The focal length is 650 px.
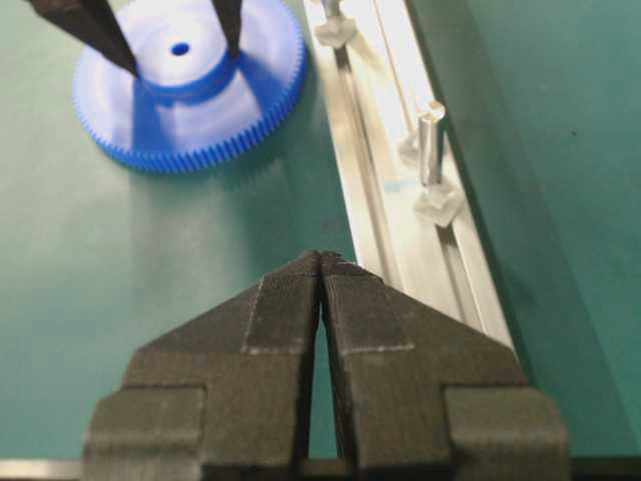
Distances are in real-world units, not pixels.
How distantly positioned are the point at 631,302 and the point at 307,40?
0.790 ft

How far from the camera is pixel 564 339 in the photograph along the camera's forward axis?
295 mm

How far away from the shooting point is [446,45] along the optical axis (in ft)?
1.27

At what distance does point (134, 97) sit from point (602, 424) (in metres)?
0.30

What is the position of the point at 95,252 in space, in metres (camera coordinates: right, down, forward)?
(-0.123, 0.001, 0.362)

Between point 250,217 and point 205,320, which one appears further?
point 250,217

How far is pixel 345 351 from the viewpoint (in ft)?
0.32

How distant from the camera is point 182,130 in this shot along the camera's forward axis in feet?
1.21

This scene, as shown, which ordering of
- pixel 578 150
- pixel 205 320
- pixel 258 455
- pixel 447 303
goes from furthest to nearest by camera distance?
pixel 578 150 > pixel 447 303 > pixel 205 320 > pixel 258 455

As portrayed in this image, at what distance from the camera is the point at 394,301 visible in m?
0.12

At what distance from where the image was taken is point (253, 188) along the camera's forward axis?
14.30 inches

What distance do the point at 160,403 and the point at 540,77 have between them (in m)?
0.34

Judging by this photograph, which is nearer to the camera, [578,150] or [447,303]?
[447,303]

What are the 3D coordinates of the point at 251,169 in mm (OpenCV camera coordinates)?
(-37, -46, 370)

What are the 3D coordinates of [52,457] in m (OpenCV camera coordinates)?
(-0.126, 0.099, 0.309)

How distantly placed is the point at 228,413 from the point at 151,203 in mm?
306

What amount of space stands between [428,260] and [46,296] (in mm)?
206

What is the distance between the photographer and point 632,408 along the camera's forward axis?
0.28 m

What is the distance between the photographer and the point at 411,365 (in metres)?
0.09

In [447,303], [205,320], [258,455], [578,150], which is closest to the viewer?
[258,455]

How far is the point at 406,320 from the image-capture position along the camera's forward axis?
0.11 meters

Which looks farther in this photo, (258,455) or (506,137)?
(506,137)

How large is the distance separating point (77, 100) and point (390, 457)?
0.38 metres
